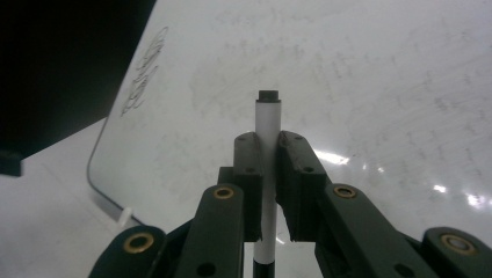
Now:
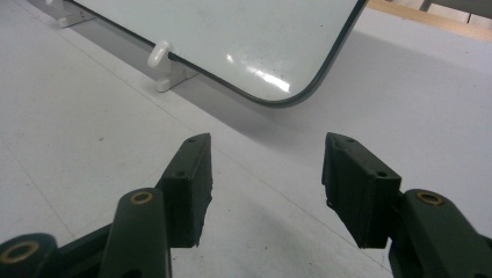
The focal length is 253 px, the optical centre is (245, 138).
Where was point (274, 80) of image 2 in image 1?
out of view
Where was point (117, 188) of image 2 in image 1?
out of view
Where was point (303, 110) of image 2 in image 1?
out of view
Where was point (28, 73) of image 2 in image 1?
out of view
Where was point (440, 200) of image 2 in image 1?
on the gripper
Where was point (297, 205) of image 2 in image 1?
out of view
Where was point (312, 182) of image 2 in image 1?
out of view
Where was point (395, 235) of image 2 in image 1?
on the gripper
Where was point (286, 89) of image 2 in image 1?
out of view
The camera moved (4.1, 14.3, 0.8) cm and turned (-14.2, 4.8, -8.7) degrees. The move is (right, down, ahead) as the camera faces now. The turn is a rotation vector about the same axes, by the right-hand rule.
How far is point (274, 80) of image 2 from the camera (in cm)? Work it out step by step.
Match in image 1: out of view, so can't triangulate
Depth ≈ 15.8 cm
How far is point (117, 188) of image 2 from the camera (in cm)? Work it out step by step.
Match in image 1: out of view, so can't triangulate
Depth ≈ 15.2 cm
